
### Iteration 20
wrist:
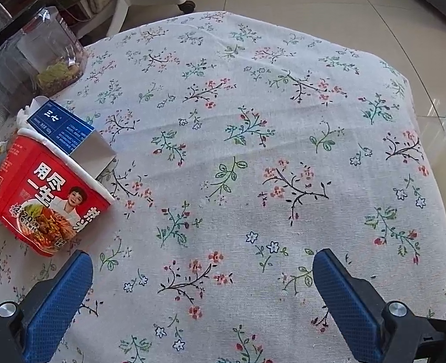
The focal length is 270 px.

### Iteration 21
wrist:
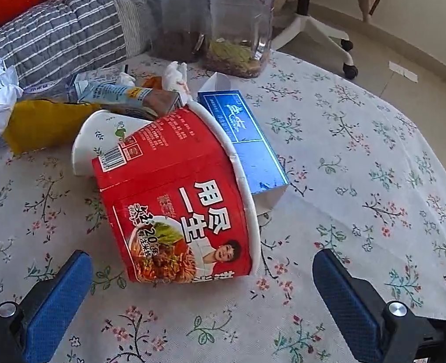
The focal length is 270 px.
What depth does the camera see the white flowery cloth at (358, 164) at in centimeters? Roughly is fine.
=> Depth: 28 centimeters.
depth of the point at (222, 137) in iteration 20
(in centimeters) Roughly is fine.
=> 25 centimeters from the camera.
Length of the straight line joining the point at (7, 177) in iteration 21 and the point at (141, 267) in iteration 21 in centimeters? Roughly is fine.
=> That's roughly 23 centimeters.
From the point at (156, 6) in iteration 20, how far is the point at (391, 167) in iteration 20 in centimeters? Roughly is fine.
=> ~127 centimeters
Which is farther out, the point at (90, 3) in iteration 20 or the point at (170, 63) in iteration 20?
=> Farther: the point at (90, 3) in iteration 20
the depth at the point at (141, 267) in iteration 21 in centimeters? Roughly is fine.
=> 15 centimeters from the camera.
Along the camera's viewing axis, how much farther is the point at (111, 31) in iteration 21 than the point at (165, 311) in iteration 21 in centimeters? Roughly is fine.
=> About 18 centimeters.
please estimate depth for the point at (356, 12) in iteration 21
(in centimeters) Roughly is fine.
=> 129 centimeters from the camera.
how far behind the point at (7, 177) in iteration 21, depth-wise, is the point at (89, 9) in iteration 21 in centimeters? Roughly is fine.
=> Around 8 centimeters deeper.
